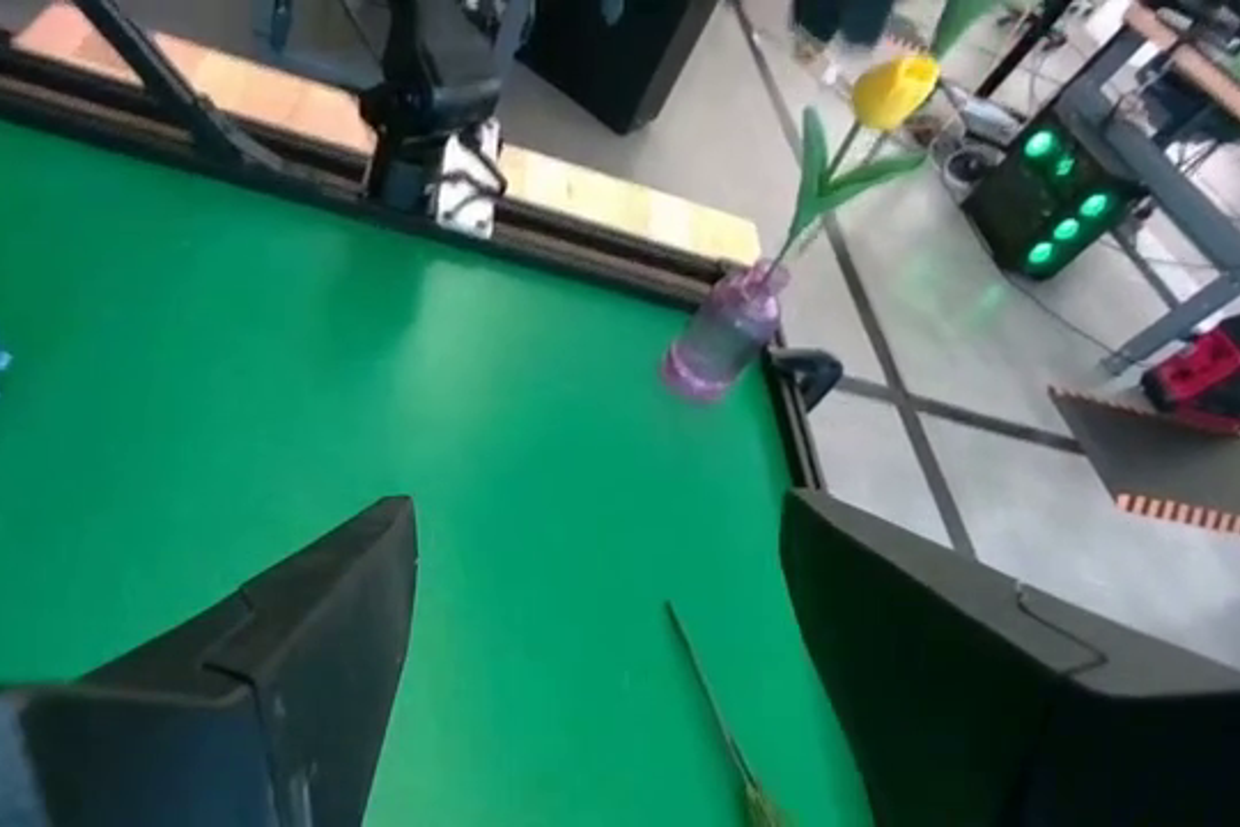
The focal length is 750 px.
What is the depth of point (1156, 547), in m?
2.20
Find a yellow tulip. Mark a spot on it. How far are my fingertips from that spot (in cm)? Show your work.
Where the fingertips would meet: at (591, 534), depth ~ 10.9 cm
Yellow tulip: at (894, 88), depth ~ 39.1 cm
Forward = object depth - fingertip depth = 39.1 - 10.9 = 28.2 cm
Right of the fingertips ~ 18.7 cm
Down from the fingertips ~ -18.6 cm
Total distance = sqrt(forward**2 + right**2 + down**2) = sqrt(28.2**2 + 18.7**2 + (-18.6)**2) = 38.6 cm
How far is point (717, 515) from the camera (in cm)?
58.5
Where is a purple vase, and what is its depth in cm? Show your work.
Location: (724, 336)
Edges: (701, 307), (760, 351)
Size in pixels = sqrt((760 - 701)**2 + (351 - 307)**2) = 74 px
Actual size ~ 6.0 cm
Depth = focal length * actual size / size in pixels = 750 * 6.0 / 74 = 60.8 cm
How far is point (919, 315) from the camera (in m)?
2.56
